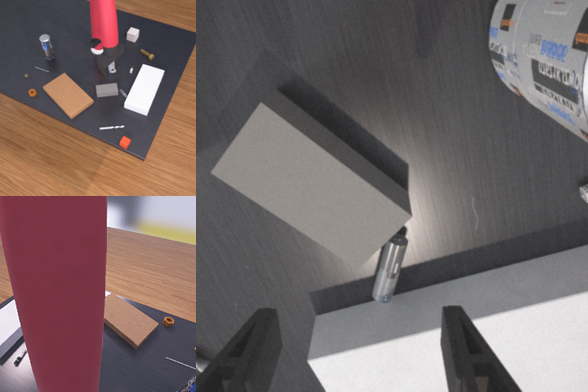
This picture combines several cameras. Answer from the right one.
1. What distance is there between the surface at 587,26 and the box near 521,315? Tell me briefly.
Close to 181 mm.
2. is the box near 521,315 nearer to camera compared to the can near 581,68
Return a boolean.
false
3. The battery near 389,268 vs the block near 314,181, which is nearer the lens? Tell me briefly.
Going with the block.
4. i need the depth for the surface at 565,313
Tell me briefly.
238 mm.
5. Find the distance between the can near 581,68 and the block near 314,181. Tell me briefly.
roughly 137 mm
